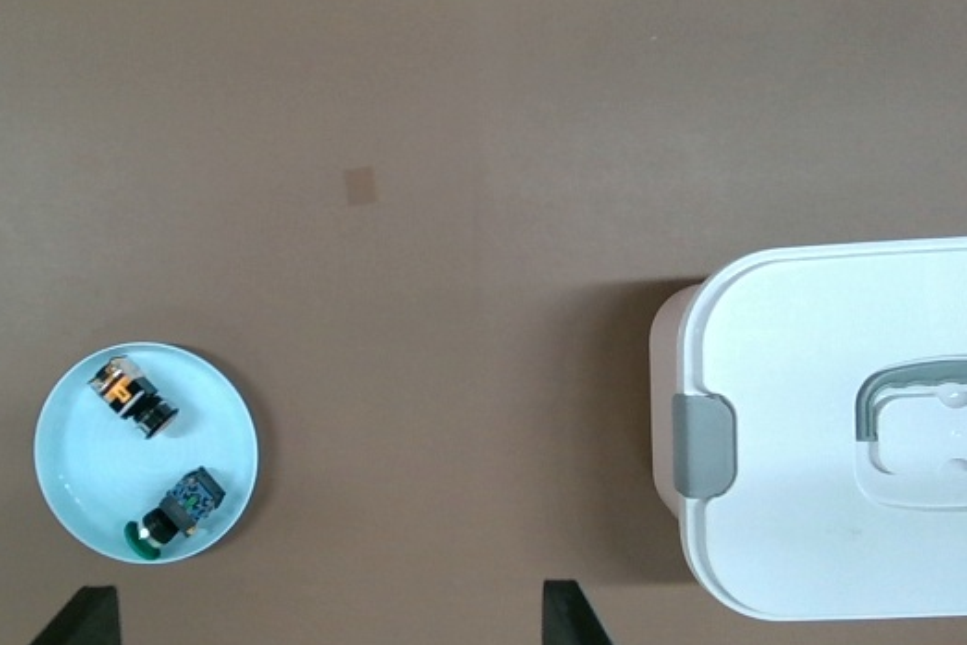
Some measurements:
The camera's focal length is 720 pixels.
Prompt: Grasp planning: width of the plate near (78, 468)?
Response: Approximately 19 cm.

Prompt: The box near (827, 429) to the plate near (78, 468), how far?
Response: Approximately 57 cm.

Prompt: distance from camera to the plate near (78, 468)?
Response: Approximately 61 cm.

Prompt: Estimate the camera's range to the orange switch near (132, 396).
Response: Approximately 57 cm.

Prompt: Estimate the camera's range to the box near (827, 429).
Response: Approximately 44 cm.

